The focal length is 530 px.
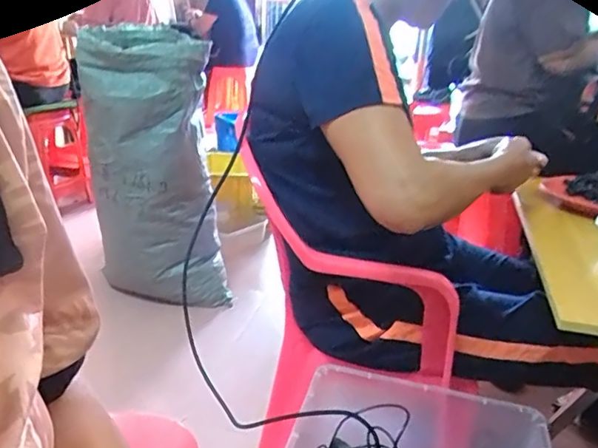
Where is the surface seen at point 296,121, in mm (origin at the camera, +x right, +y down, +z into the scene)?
(-4, -151, 774)

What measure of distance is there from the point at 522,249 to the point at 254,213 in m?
1.045

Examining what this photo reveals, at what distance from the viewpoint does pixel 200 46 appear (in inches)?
54.35

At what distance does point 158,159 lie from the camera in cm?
139.2

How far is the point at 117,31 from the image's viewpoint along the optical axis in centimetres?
153.3

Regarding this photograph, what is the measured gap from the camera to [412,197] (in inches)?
23.34

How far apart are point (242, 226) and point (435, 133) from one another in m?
0.901

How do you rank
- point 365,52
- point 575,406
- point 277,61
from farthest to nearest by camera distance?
point 575,406 > point 277,61 > point 365,52

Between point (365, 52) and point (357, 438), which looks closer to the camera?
point (365, 52)

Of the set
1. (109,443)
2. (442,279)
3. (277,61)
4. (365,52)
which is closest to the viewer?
(109,443)

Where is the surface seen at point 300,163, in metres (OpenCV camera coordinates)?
(0.003, -0.089, 0.771)

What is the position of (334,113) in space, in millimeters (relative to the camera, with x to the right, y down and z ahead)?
(47, -148, 706)

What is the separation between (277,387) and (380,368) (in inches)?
8.86

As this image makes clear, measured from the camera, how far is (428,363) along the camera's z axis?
79.5 centimetres

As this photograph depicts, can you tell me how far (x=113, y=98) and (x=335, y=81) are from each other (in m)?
0.821

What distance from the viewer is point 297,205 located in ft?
2.593

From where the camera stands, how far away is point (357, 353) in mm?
810

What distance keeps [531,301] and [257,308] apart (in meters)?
1.251

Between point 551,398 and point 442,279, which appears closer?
point 442,279

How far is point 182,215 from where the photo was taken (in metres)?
1.563

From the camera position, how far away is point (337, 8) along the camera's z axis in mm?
759

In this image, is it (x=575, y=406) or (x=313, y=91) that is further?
(x=575, y=406)

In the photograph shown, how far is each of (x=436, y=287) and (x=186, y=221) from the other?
99.2cm
